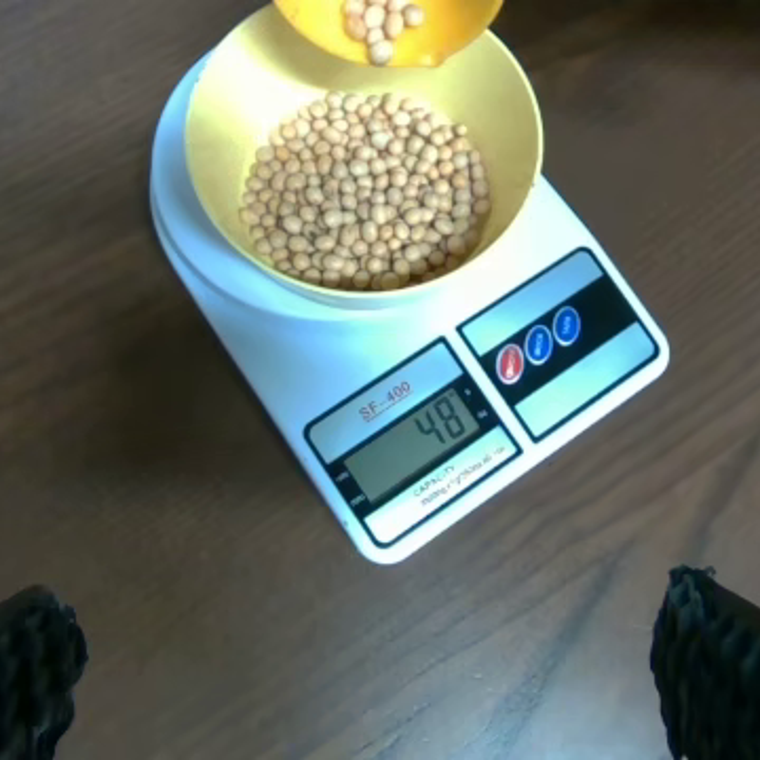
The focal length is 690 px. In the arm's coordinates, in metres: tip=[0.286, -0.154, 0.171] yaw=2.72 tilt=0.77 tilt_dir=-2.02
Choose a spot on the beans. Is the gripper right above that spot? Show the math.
Beans: pixel (364, 188)
Spot straight below the gripper: (351, 610)
Error right in the picture ≈ 0.001 m
Error up in the picture ≈ 0.152 m
Picture right, in the arm's axes = (cos(yaw), sin(yaw)) = (cos(2.72), sin(2.72)) = (-0.912, 0.409)
Picture up, in the arm's axes = (-sin(yaw), cos(yaw)) = (-0.409, -0.912)
Move = error right · picture right + error up · picture up = 0.001 · (-0.912, 0.409) + 0.152 · (-0.409, -0.912) = (-0.063, -0.138) m
New position = tip + move = (0.286, -0.154) + (-0.063, -0.138) = (0.223, -0.292) m
Length of the move = √((-0.063)² + (-0.138)²) = 0.152 m
Lined up (within 0.02 m)? 0.152 ≥ 0.02, so no
